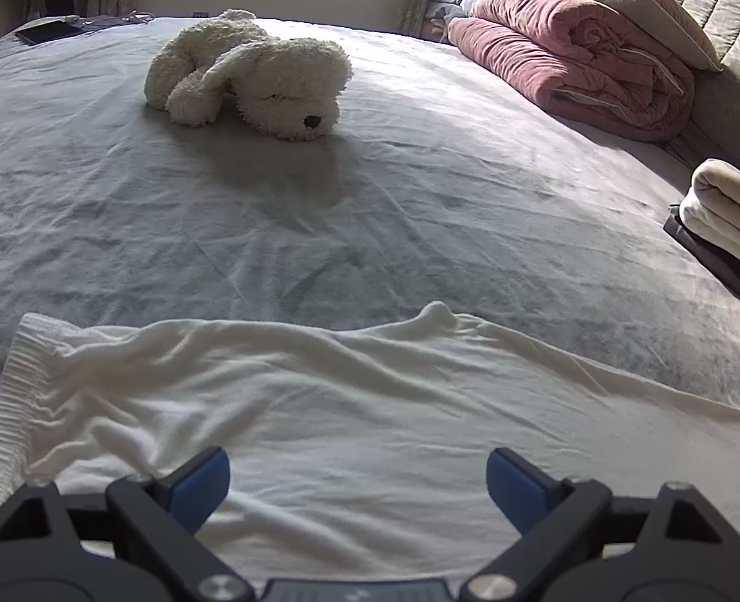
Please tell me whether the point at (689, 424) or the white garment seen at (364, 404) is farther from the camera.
the point at (689, 424)
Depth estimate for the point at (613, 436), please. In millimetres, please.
about 251 mm
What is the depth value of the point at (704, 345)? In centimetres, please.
about 36.4 cm
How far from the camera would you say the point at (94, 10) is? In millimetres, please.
about 1738 mm
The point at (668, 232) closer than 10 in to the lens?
no
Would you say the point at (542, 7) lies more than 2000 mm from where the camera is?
no
